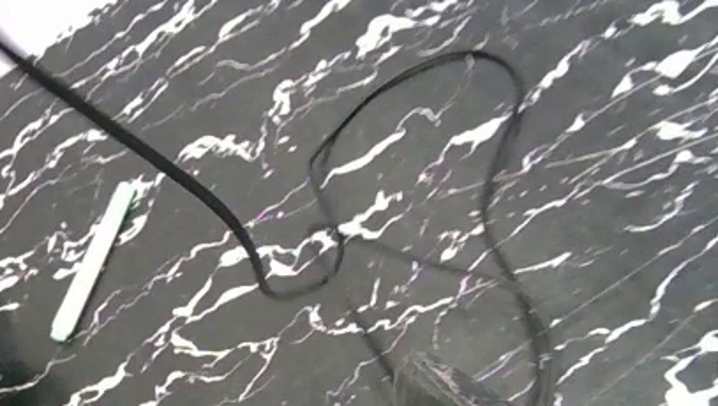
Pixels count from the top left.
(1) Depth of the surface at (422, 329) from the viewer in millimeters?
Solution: 408
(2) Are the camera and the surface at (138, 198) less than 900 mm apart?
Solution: Yes.
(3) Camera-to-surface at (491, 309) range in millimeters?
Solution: 404
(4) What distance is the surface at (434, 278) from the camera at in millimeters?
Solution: 425
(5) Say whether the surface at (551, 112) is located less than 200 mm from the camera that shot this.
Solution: No.
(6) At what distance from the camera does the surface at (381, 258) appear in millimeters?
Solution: 442
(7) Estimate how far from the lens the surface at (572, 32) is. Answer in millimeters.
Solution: 505
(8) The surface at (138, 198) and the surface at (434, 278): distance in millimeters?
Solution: 227
